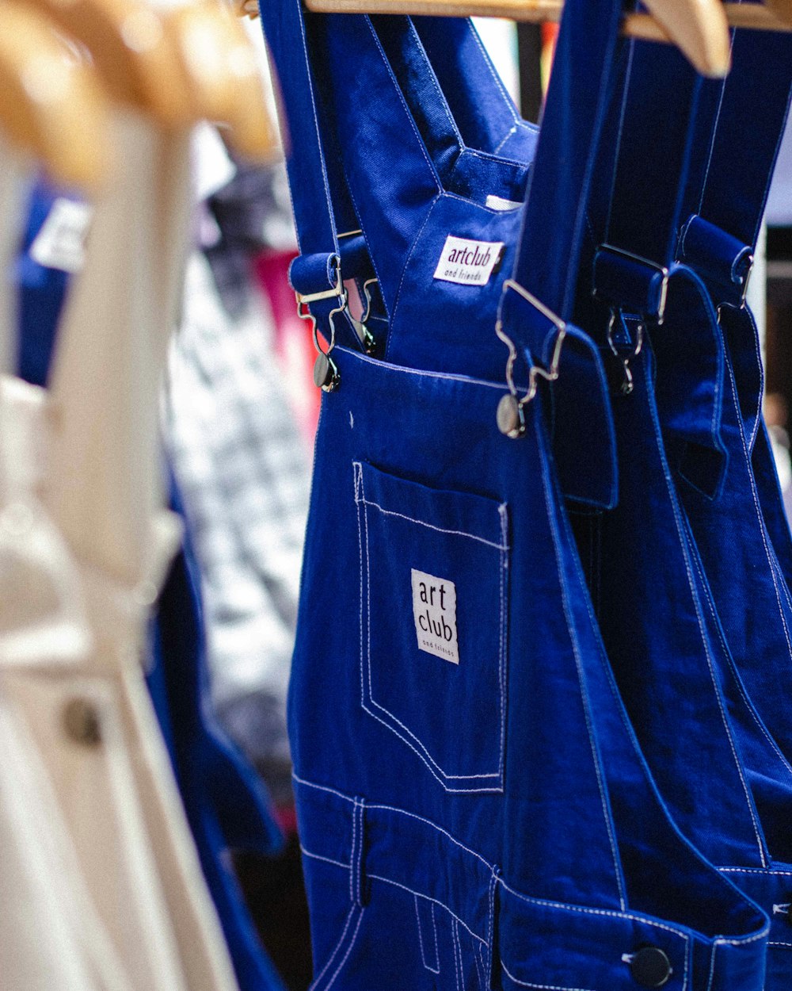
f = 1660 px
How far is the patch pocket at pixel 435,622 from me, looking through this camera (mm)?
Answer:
823 mm.
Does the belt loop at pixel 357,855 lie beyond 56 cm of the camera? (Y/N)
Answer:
Y
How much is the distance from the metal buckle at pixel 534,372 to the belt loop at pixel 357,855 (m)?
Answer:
The distance is about 0.300 m.
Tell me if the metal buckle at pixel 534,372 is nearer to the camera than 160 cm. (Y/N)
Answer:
Y
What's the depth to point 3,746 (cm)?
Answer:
It's about 65.3 cm away.
